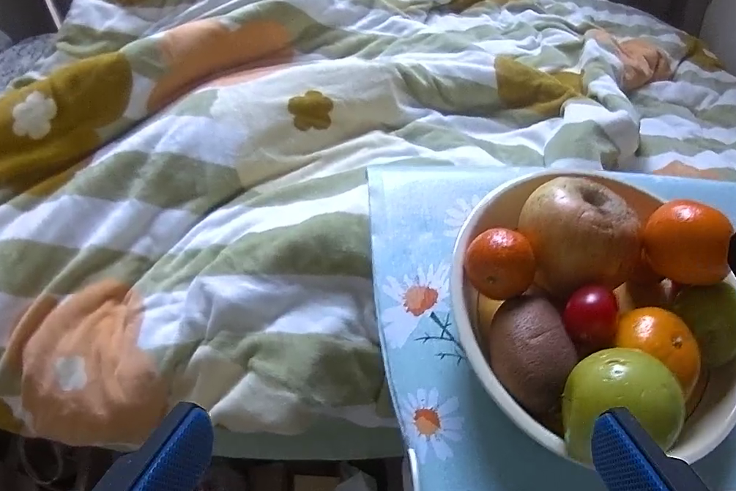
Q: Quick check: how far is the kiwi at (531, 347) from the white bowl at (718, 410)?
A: They're about 0.130 m apart.
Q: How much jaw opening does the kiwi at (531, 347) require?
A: Something like 0.039 m.
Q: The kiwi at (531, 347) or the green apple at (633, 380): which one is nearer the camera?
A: The green apple is nearer.
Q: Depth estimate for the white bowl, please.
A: The camera is 0.206 m from the white bowl.
